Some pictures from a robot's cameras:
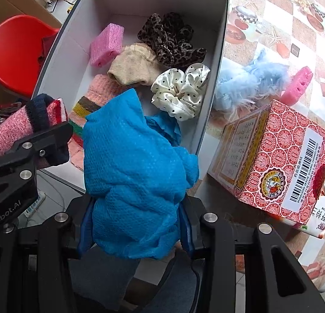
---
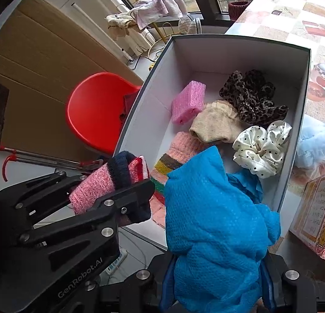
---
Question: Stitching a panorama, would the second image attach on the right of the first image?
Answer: no

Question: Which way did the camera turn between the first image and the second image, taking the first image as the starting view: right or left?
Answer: left

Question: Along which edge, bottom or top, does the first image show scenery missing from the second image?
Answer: bottom

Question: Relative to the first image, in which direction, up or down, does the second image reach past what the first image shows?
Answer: up

